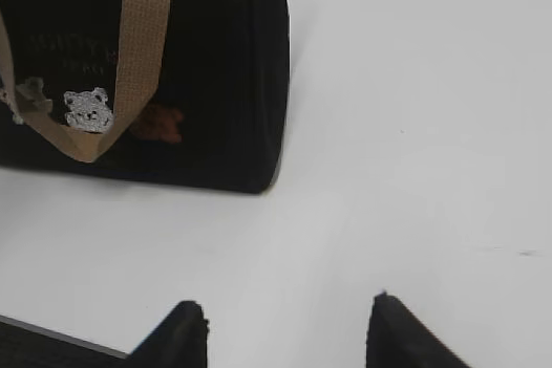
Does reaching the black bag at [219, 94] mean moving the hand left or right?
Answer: left
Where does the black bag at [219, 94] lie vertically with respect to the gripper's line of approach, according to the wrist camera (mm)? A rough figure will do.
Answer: up 15 mm
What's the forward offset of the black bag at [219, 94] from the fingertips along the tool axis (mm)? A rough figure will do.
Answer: 251 mm
